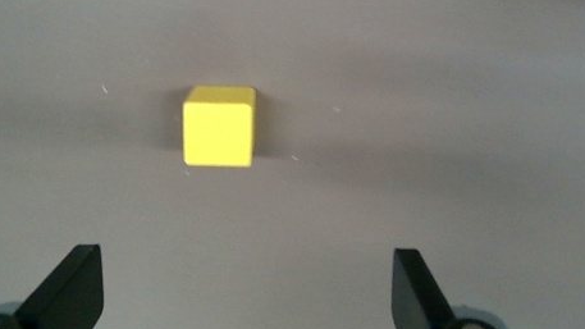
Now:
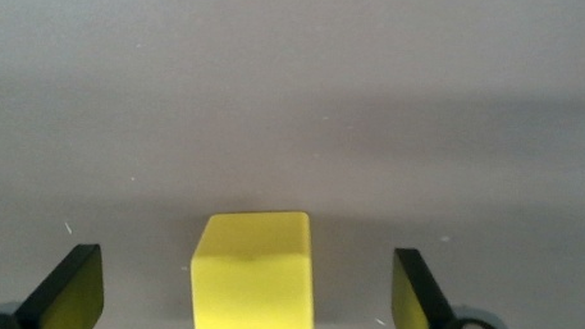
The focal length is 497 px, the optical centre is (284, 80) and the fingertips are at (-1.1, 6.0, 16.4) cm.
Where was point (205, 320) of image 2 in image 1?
[190, 138]
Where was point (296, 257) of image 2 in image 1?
[245, 106]
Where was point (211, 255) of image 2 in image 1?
[196, 101]
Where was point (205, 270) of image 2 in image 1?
[192, 109]
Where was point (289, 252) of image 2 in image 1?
[241, 103]
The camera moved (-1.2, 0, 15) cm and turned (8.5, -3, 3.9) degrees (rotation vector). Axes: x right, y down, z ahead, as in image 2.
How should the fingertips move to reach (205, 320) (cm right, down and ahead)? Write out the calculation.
Same point in image 1: (190, 138)
Lens distortion: small
Without the rotation = (190, 138) rotated by (-8.5, 3, -3.9) degrees = (221, 219)
Disparity in y = 219 − 320 = -101 px
Pixels from centre = 219 − 80 = 139 px
Depth = (focal length × move down − pixels from centre × move ahead) ÷ disparity = (497 × 0 − 139 × 15) ÷ (-101) = (0 − 2085) ÷ (-101) = -2085 ÷ (-101) = 20.6 cm
Right of the camera ≈ -3.3 cm
Down from the camera ≈ 10.1 cm
Offset = (right, down, depth) − fingertips = (-3.3, 10.1, 20.6) − (-1.1, 6.0, 16.4) = (-2.2, 4.1, 4.2) cm
Between the fingers? no
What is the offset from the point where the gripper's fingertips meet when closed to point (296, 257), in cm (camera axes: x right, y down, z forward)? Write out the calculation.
Same point in image 1: (245, 106)
Lens distortion: small
Without the rotation = (245, 106) rotated by (-8.5, 3, -3.9) degrees = (275, 183)
Disparity in y = 183 − 257 = -74 px
Pixels from centre = 183 − 80 = 103 px
Depth = (focal length × move down − pixels from centre × move ahead) ÷ disparity = (497 × 0 − 103 × 15) ÷ (-74) = (0 − 1545) ÷ (-74) = -1545 ÷ (-74) = 20.9 cm
Right of the camera = (x − centre x) × depth ÷ focal length = (296 − 284) × 20.9 ÷ 497 = 0.5 cm
Down from the camera = (y − centre y) × depth ÷ focal length = (257 − 80) × 20.9 ÷ 497 = 7.4 cm
Offset = (right, down, depth) − fingertips = (0.5, 7.4, 20.9) − (-1.1, 6.0, 16.4) = (1.6, 1.4, 4.5) cm
Between the fingers? no
